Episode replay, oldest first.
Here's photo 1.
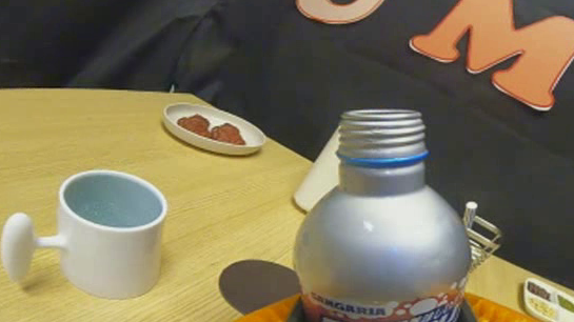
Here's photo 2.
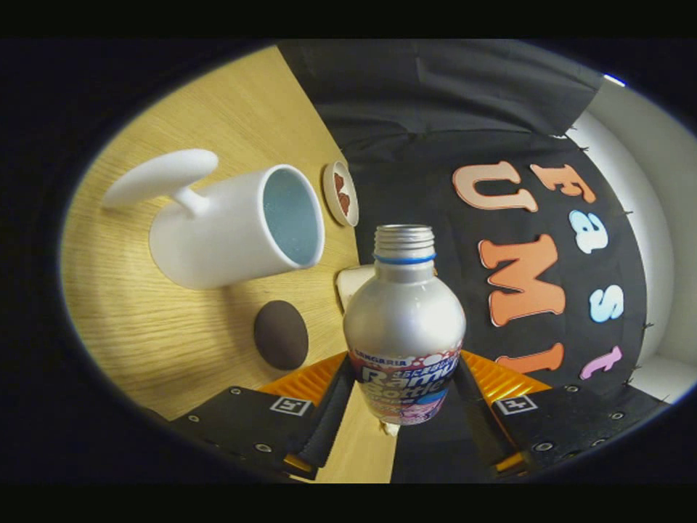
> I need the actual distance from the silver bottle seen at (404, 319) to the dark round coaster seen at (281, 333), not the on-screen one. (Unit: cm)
about 17.4 cm
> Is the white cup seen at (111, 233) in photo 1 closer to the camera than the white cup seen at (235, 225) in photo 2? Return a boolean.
false
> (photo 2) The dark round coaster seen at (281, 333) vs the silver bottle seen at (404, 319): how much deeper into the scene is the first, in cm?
about 13.4 cm
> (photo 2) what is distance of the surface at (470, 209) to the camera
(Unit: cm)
about 61.1 cm
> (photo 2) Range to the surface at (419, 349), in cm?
about 9.5 cm
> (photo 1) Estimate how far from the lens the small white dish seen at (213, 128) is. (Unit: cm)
about 60.1 cm
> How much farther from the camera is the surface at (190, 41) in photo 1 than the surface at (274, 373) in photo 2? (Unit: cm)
60.8 cm
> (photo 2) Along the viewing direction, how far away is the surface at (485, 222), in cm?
about 59.4 cm
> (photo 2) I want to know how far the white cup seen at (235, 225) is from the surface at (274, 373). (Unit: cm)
about 16.6 cm
